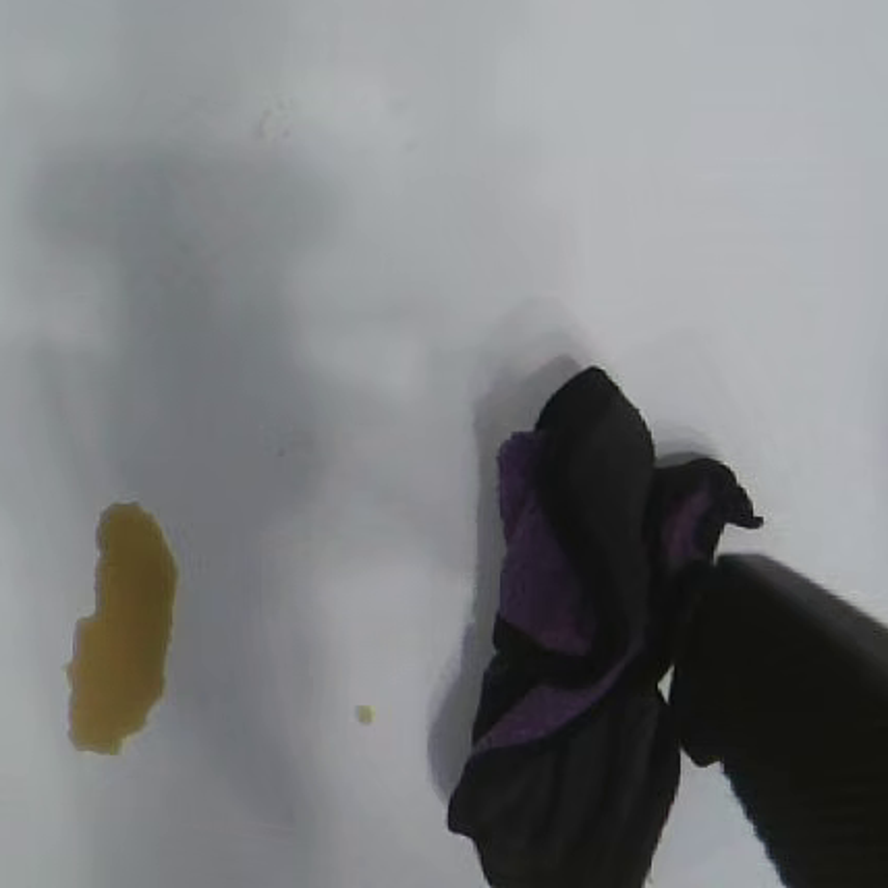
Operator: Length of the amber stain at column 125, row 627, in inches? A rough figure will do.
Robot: 3 inches.
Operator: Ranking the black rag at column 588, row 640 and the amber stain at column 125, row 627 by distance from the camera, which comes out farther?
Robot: The amber stain.
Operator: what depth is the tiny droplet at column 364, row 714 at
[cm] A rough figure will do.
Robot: 30 centimeters.
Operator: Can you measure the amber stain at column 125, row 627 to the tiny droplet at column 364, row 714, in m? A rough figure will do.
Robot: 0.08 meters.
